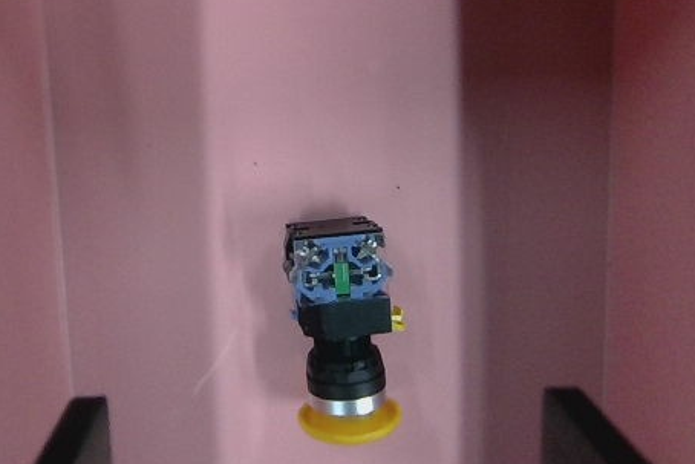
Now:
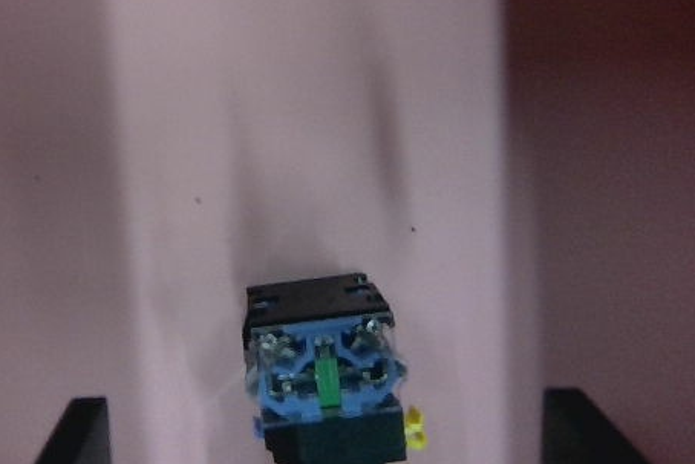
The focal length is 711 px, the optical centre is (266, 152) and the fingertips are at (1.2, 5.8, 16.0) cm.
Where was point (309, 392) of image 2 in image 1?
[329, 285]
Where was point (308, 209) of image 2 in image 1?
[328, 173]
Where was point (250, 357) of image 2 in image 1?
[290, 264]
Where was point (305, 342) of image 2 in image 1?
[327, 251]
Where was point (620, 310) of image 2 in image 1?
[539, 248]
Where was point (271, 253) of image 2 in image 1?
[303, 202]
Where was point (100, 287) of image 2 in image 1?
[187, 219]
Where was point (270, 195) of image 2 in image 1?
[304, 163]
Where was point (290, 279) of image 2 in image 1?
[315, 219]
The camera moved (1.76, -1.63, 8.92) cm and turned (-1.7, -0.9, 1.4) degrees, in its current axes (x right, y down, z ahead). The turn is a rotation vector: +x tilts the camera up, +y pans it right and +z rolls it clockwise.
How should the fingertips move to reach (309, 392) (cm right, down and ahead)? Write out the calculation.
Match in image 1: (329, 285)
Lens distortion: small
With the camera's turn undone = (329, 285) rotated by (1.7, 0.9, -1.4) degrees = (343, 262)
Shift in y = 262 - 392 = -130 px
Pixels from centre = 262 - 152 = 110 px
Depth = (focal length * move down - pixels from centre * move ahead) / shift = (711 * (-1.63) - 110 * 8.92) / (-130) = (-1158.93 - 981.2) / (-130) = -2140.13 / (-130) = 16.5 cm
Right of the camera = (x - centre x) * depth / focal length = (309 - 266) * 16.5 / 711 = 1.0 cm
Down from the camera = (y - centre y) * depth / focal length = (392 - 152) * 16.5 / 711 = 5.6 cm
From the fingertips = (right, down, depth) - fingertips = (1.0, 5.6, 16.5) - (1.2, 5.8, 16.0) = (-0.2, -0.2, 0.5) cm
Would closing now pinch that exact spot? yes
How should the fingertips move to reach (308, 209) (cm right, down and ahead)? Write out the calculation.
Match in image 1: (328, 173)
Lens distortion: small
With the camera's turn undone = (328, 173) rotated by (1.7, 0.9, -1.4) degrees = (339, 150)
Shift in y = 150 - 209 = -59 px
Pixels from centre = 150 - 152 = -2 px
Depth = (focal length * move down - pixels from centre * move ahead) / shift = (711 * (-1.63) - (-2) * 8.92) / (-59) = (-1158.93 - (-17.84)) / (-59) = -1141.09 / (-59) = 19.3 cm
Right of the camera = (x - centre x) * depth / focal length = (308 - 266) * 19.3 / 711 = 1.1 cm
Down from the camera = (y - centre y) * depth / focal length = (209 - 152) * 19.3 / 711 = 1.5 cm
From the fingertips = (right, down, depth) - fingertips = (1.1, 1.5, 19.3) - (1.2, 5.8, 16.0) = (-0.1, -4.3, 3.3) cm
Would closing now pinch that exact spot? no
